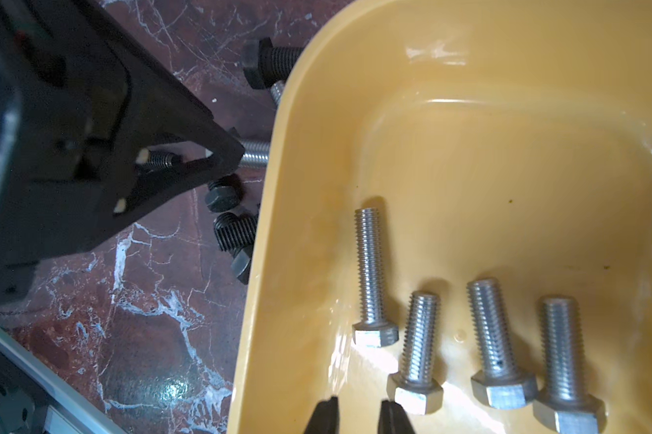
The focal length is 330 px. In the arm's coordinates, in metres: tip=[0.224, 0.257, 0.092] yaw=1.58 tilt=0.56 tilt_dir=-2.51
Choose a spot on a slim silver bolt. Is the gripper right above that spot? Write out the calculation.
Slim silver bolt: pixel (375, 331)
Where the gripper would land: (406, 336)
Offset right in the picture ≈ -0.014 m
Offset up in the picture ≈ 0.003 m
Picture right, in the arm's axes = (cos(yaw), sin(yaw)) = (cos(1.58), sin(1.58)) = (-0.009, 1.000)
Picture up, in the arm's axes = (-sin(yaw), cos(yaw)) = (-1.000, -0.009)
Move = offset right × picture right + offset up × picture up = -0.014 × (-0.009, 1.000) + 0.003 × (-1.000, -0.009) = (-0.003, -0.014) m
Goal = tip + move = (0.224, 0.257) + (-0.003, -0.014) = (0.221, 0.243) m
Distance to move = √((-0.003)² + (-0.014)²) = 0.014 m
Lined up (within 0.02 m)? 0.014 < 0.02, so yes
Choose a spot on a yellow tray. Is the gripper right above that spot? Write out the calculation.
Yellow tray: pixel (585, 132)
Where the gripper would land: (406, 336)
Offset right in the picture ≈ 0.076 m
Offset up in the picture ≈ 0.088 m
Picture right, in the arm's axes = (cos(yaw), sin(yaw)) = (cos(1.58), sin(1.58)) = (-0.009, 1.000)
Picture up, in the arm's axes = (-sin(yaw), cos(yaw)) = (-1.000, -0.009)
Move = offset right × picture right + offset up × picture up = 0.076 × (-0.009, 1.000) + 0.088 × (-1.000, -0.009) = (-0.089, 0.075) m
Goal = tip + move = (0.224, 0.257) + (-0.089, 0.075) = (0.135, 0.332) m
Distance to move = √((-0.089)² + 0.075²) = 0.116 m
Lined up (within 0.02 m)? 0.116 ≥ 0.02, so no
